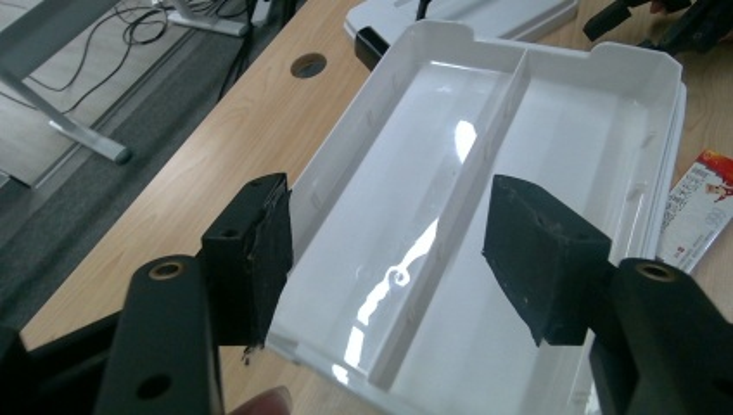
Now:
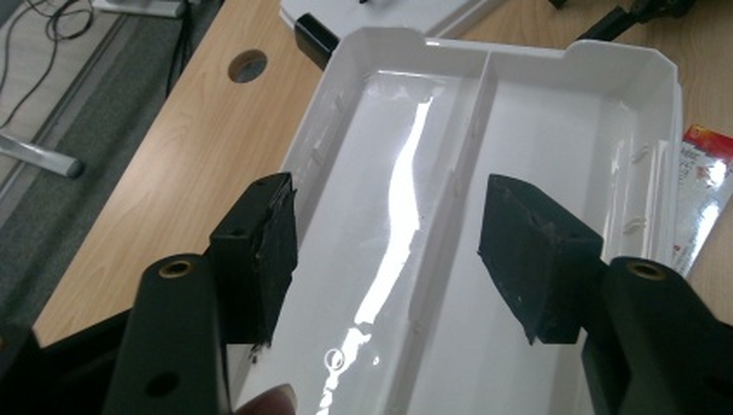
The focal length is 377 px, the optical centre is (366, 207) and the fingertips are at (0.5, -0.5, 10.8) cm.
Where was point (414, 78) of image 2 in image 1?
[459, 70]
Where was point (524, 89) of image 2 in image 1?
[553, 85]
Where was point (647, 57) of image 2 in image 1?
[658, 60]
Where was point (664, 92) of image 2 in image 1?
[669, 90]
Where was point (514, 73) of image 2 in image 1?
[546, 70]
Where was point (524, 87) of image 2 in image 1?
[553, 84]
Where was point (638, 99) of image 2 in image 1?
[649, 98]
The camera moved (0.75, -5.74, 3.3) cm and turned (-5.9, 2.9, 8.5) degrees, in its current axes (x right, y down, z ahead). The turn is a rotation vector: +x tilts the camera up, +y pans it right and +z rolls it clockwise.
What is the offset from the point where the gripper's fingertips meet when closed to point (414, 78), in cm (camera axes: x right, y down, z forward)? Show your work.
In image 1: (459, 70)
Lens distortion: small
Without the rotation = (459, 70) rotated by (5.9, -2.9, -8.5) degrees = (418, 14)
Shift in y = 14 - 78 = -64 px
Pixels from centre = 14 - 207 = -193 px
Depth = (focal length * move down - pixels from centre * move ahead) / shift = (377 * (-5.74) - (-193) * 3.3) / (-64) = (-2163.98 - (-636.9)) / (-64) = -1527.08 / (-64) = 23.9 cm
Right of the camera = (x - centre x) * depth / focal length = (414 - 366) * 23.9 / 377 = 3.0 cm
Down from the camera = (y - centre y) * depth / focal length = (78 - 207) * 23.9 / 377 = -8.2 cm
From the fingertips = (right, down, depth) - fingertips = (3.0, -8.2, 23.9) - (0.5, -0.5, 10.8) = (2.5, -7.7, 13.1) cm
Between the fingers? no
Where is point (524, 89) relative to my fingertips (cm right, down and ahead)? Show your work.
In image 1: (553, 85)
Lens distortion: small
Without the rotation = (553, 85) rotated by (5.9, -2.9, -8.5) degrees = (514, 18)
Shift in y = 18 - 89 = -71 px
Pixels from centre = 18 - 207 = -189 px
Depth = (focal length * move down - pixels from centre * move ahead) / shift = (377 * (-5.74) - (-189) * 3.3) / (-71) = (-2163.98 - (-623.7)) / (-71) = -1540.28 / (-71) = 21.7 cm
Right of the camera ≈ 9.2 cm
Down from the camera ≈ -6.9 cm
From the fingertips = (right, down, depth) - fingertips = (9.2, -6.9, 21.7) - (0.5, -0.5, 10.8) = (8.7, -6.4, 10.9) cm
Between the fingers? no
